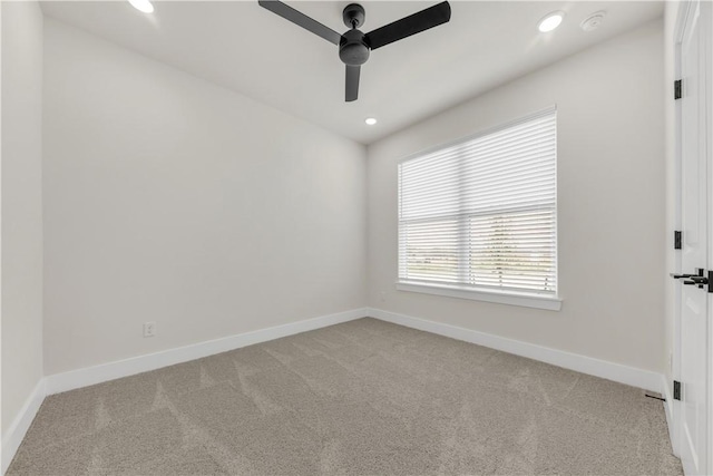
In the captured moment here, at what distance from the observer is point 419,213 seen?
12.6 ft

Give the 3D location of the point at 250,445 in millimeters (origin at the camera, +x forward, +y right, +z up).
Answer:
(1556, -570, -1111)

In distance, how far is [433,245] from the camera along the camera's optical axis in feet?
12.1

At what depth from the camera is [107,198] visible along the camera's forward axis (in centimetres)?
234

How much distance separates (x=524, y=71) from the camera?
2730mm

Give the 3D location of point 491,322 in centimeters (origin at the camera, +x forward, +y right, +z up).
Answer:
(302, 141, -88)

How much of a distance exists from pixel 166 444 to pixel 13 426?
2.56 ft

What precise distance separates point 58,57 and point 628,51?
4.30m

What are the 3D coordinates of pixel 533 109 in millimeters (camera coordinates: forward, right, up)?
(2734, 1664, 1207)

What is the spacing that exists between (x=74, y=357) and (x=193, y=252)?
3.67ft

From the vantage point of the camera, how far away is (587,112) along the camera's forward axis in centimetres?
242

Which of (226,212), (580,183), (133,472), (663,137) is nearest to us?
(133,472)

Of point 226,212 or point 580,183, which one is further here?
point 226,212

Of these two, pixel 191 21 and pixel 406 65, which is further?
pixel 406 65

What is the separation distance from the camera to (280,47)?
239 cm

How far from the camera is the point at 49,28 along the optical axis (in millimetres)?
2121

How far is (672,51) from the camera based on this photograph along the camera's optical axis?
1.64 meters

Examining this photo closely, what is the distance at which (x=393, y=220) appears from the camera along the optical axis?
13.6 ft

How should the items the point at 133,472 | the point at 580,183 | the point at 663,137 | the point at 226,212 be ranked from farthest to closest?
1. the point at 226,212
2. the point at 580,183
3. the point at 663,137
4. the point at 133,472

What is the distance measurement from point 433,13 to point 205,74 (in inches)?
87.2

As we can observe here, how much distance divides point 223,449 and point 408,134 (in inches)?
148

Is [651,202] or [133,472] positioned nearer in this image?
[133,472]

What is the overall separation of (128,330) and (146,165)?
1409 millimetres
